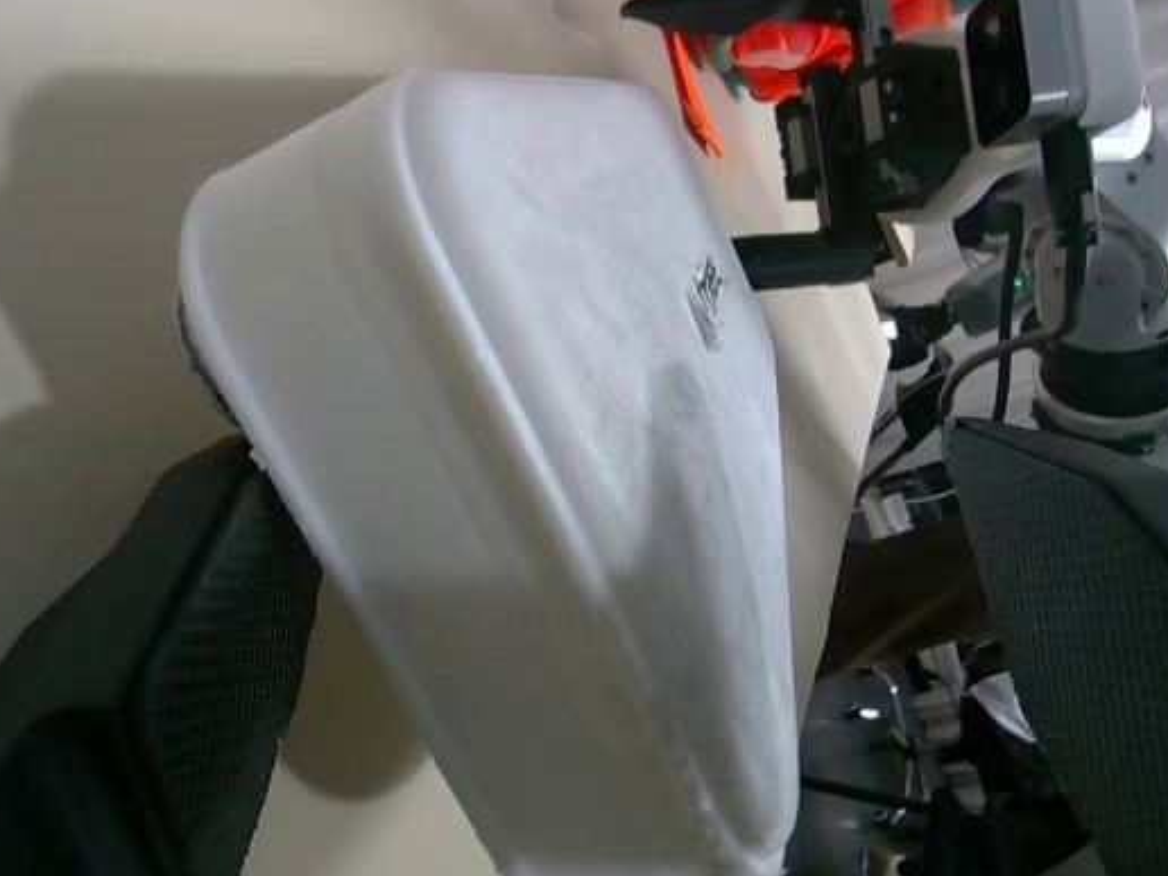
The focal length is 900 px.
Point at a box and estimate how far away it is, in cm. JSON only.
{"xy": [514, 492], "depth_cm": 7.2}
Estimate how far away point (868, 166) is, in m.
0.277
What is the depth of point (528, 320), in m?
0.075
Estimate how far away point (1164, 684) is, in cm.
6.5
